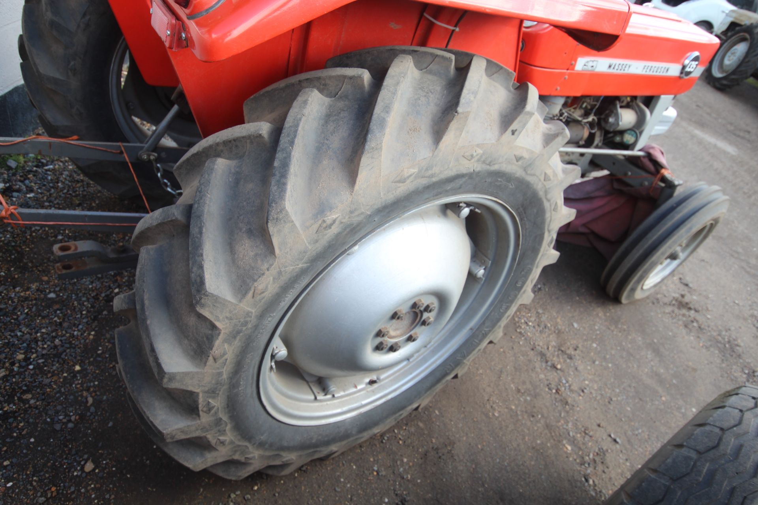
How far is the wheel hub at (389, 310) from the red cloth at (611, 206)? 1.50 m.
The red cloth is how far from the camera? 2.56 m.
Which one's nearer, pixel (305, 212) or the wheel hub at (389, 310)? Pixel (305, 212).
